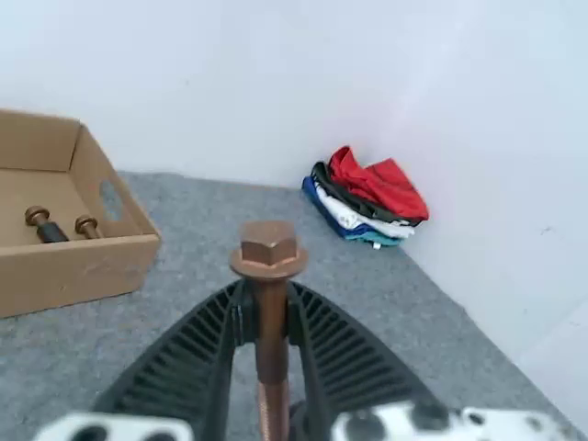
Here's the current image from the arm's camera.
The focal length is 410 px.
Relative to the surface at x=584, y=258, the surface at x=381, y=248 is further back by 15.5 cm.
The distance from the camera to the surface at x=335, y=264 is 60.2 cm.
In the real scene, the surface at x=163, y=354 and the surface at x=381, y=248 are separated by 66.2 cm, point to point.
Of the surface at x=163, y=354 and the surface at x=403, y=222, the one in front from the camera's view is the surface at x=163, y=354.
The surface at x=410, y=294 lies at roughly 63.9 cm from the camera.
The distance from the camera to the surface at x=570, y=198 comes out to 58.4 cm.
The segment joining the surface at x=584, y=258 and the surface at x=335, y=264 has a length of 34.1 cm.
